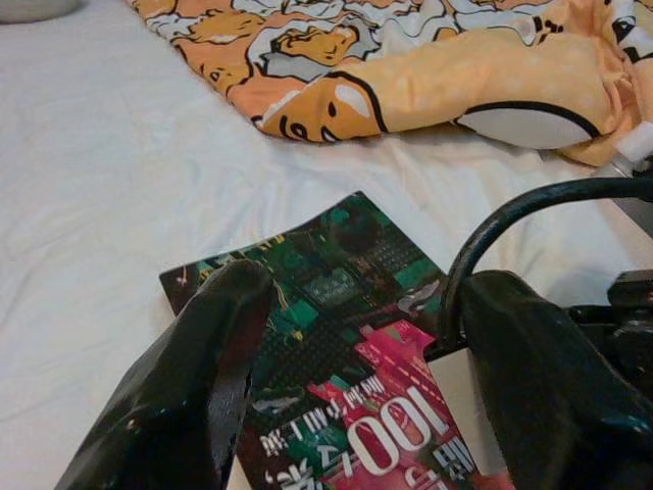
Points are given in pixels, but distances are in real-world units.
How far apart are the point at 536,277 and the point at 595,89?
0.583ft

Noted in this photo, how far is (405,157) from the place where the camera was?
1.124ft

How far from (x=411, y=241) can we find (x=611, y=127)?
0.610 ft

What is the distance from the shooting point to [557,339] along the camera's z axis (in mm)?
68

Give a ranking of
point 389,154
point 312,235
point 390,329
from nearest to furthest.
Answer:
point 390,329 → point 312,235 → point 389,154

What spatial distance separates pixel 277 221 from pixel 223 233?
38 mm

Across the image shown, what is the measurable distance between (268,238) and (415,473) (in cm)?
16.4

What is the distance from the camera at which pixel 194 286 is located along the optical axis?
24.2 centimetres

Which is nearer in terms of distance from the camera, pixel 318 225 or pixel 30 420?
pixel 30 420

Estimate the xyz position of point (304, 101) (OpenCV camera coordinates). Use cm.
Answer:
(-2.3, -12.9, 37.2)

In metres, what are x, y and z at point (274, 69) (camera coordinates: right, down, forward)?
(-0.064, -0.204, 0.482)

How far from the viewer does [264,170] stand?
34.6 centimetres

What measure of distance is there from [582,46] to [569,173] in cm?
12.0

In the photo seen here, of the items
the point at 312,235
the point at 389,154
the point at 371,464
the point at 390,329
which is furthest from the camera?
the point at 389,154

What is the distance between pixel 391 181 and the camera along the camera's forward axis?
1.059 ft

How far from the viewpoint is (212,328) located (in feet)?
0.227

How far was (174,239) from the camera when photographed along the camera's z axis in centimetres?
29.1

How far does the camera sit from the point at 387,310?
23.4cm

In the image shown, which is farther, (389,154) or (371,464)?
(389,154)

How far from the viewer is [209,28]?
650 mm

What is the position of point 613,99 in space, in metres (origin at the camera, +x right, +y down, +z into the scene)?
(0.214, -0.111, 0.314)

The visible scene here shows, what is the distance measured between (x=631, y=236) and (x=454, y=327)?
0.752ft
